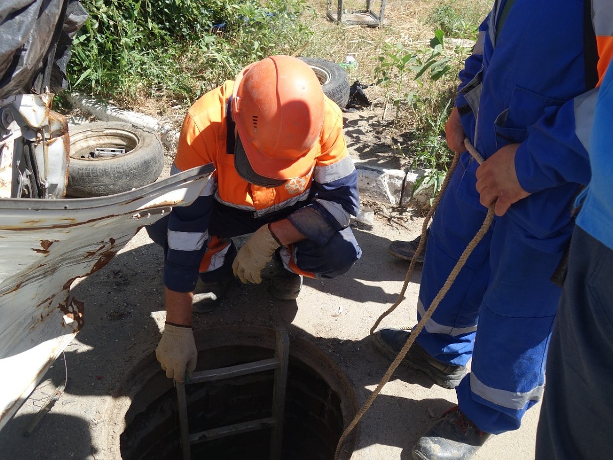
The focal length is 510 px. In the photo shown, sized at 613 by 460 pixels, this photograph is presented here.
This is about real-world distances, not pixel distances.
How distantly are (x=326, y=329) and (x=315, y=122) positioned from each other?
4.22ft

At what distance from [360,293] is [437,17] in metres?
5.62

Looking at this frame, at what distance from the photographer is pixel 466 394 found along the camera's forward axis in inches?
85.0

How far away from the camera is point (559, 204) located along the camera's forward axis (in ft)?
5.29

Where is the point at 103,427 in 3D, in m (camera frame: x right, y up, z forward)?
(-0.88, -0.86, 2.23)

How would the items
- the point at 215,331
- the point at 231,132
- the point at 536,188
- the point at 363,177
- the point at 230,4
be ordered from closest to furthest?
the point at 536,188 → the point at 231,132 → the point at 215,331 → the point at 363,177 → the point at 230,4

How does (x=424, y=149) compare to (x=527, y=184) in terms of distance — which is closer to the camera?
(x=527, y=184)

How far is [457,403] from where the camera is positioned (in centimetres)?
241

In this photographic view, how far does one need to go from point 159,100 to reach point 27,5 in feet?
8.57

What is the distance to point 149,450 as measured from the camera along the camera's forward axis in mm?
2900

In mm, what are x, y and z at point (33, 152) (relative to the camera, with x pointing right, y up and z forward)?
(-1428, 408, 2697)

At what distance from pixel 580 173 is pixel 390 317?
1626 mm

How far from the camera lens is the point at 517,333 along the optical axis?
72.8 inches

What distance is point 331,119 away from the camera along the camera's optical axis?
2.27 meters

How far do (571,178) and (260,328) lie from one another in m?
1.84

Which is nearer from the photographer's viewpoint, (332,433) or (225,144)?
(225,144)

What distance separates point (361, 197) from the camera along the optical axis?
3922 mm

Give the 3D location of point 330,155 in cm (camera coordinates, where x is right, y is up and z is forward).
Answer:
(11, 34, 234)

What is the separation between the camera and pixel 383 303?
9.89 feet

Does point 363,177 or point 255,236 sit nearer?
point 255,236

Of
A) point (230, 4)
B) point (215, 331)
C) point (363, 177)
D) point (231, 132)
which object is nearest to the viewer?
point (231, 132)

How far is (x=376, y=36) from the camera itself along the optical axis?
6805 mm

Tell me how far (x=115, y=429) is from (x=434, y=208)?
5.57 feet
